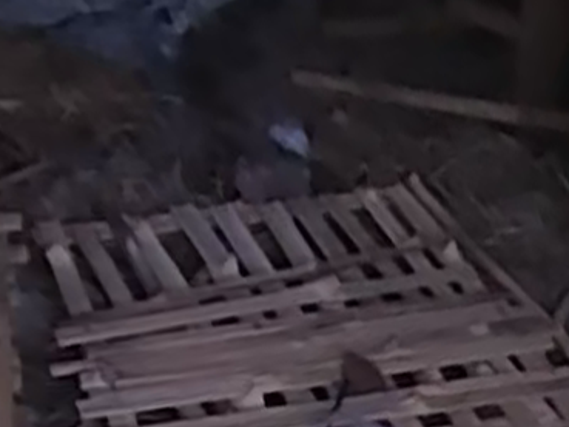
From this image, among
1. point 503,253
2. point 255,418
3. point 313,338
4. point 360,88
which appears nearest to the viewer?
point 255,418

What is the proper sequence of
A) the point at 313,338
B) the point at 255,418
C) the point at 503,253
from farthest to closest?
the point at 503,253, the point at 313,338, the point at 255,418

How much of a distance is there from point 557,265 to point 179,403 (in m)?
0.560

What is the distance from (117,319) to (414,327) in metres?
0.315

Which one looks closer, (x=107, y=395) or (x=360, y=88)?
(x=107, y=395)

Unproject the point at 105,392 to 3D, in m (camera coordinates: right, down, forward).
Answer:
(-0.166, 0.168, 1.153)

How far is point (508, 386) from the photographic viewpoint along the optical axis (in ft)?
4.105

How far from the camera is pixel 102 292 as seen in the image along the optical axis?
1348 mm

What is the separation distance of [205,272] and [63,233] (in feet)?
0.532

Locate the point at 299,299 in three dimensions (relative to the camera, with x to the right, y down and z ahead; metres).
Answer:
(0.018, 0.094, 1.315)

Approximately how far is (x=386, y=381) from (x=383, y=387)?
0.010 meters

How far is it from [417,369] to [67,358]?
352 millimetres

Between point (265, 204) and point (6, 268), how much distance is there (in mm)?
406

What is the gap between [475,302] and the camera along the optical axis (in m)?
1.357

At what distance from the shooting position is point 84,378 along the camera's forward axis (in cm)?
116.2

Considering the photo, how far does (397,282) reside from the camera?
53.35 inches

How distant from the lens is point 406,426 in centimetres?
116.8

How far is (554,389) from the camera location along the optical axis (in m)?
1.248

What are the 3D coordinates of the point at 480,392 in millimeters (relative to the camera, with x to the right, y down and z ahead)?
(203, 186, 1237)

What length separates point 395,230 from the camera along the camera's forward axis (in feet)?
5.123

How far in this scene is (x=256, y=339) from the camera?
1.259m

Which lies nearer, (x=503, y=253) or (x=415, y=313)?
(x=415, y=313)

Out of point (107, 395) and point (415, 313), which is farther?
point (415, 313)
